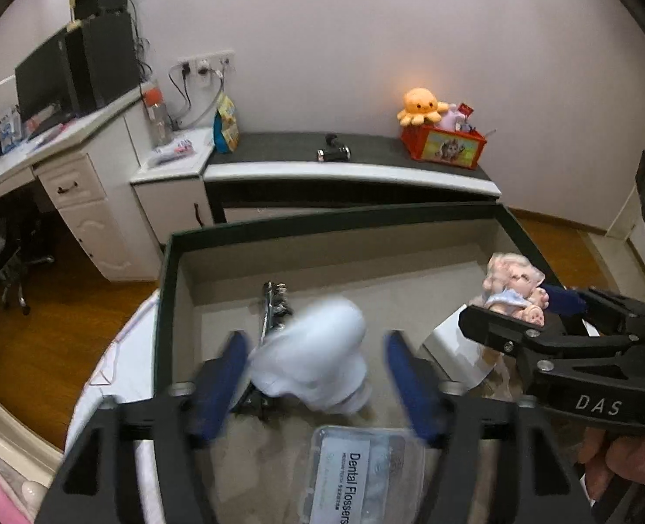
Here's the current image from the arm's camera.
Measured from the camera, is the point at (x=478, y=288) farther than the point at (x=274, y=151)?
A) Yes
B) No
B)
At what distance from the camera does the point at (x=348, y=144) appear?
A) 2073 mm
B) 505 mm
C) 1023 mm
C)
Say the depth of the point at (x=392, y=138).
A) 2126 mm
B) 1112 mm
B)
